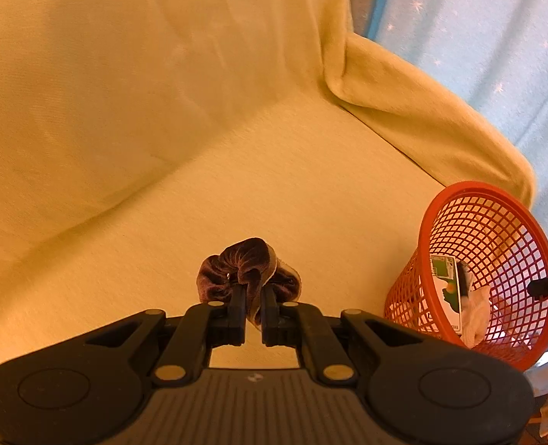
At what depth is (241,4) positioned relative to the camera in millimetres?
303

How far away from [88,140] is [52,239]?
0.528 feet

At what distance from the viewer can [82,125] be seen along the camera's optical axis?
234 mm

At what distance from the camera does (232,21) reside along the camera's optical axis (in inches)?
12.34

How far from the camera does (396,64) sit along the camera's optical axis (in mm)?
470

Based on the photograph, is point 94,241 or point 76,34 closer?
point 76,34

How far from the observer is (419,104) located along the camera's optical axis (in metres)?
0.473

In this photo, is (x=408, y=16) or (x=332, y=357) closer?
(x=332, y=357)

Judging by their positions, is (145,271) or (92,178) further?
(145,271)

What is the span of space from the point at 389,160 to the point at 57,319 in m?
0.615

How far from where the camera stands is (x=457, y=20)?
15.62 inches

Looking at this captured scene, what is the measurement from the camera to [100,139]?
0.268m

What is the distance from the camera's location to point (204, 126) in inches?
16.39

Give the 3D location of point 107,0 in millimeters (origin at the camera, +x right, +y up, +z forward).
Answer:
(-145, 201, 167)

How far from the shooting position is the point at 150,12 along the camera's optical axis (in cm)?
21.7

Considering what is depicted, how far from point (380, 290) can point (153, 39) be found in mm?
426

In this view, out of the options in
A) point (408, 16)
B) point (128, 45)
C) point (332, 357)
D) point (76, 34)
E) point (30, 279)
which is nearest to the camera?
point (332, 357)

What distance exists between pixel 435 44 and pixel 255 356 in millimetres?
677

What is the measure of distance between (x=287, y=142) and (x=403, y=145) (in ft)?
0.827

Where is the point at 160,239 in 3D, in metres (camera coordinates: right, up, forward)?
(-0.150, -0.022, 0.361)

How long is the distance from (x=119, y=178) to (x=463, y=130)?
1.930 feet

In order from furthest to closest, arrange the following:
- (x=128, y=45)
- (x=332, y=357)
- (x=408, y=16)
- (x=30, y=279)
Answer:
1. (x=408, y=16)
2. (x=30, y=279)
3. (x=128, y=45)
4. (x=332, y=357)

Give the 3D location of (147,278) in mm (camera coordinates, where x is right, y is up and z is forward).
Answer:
(-157, -70, 332)
